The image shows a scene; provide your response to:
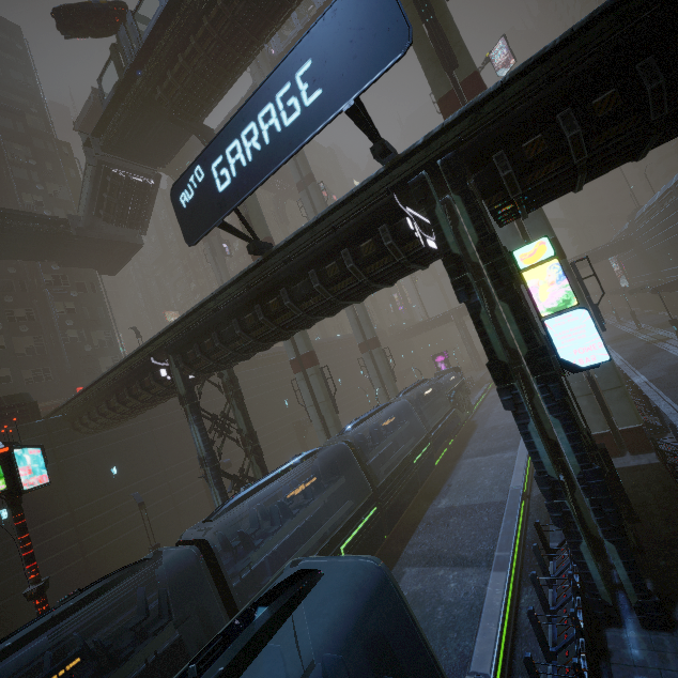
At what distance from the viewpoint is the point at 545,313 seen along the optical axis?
813 cm

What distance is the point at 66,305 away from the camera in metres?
34.0

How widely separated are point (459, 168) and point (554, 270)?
3419 millimetres

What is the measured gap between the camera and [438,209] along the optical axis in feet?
29.7

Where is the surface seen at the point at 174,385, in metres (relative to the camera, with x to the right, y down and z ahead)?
(-8.08, 2.29, 16.81)

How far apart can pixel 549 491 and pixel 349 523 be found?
8.55 m

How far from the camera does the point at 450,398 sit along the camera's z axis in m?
29.5

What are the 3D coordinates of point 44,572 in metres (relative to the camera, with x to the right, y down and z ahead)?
(-16.61, 13.18, 19.20)

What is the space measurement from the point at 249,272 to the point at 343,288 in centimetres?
326

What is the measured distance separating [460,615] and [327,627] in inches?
312

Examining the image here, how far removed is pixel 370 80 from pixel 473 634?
15.1 m

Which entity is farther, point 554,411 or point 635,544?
point 635,544

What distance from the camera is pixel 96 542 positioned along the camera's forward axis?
21456mm

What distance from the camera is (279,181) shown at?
182 ft

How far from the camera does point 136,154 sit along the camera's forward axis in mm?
26294

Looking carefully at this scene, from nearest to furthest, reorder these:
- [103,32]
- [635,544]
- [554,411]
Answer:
[554,411] → [635,544] → [103,32]

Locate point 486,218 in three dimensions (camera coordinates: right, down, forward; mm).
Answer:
(4081, -3338, 9524)

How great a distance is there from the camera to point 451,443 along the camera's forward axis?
96.2 ft

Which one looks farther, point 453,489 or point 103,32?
point 103,32

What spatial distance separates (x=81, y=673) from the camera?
14.3 m

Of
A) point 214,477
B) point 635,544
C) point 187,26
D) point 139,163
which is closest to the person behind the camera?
point 635,544

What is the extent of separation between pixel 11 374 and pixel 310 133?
1381 inches

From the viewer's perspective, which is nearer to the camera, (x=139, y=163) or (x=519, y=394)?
(x=519, y=394)
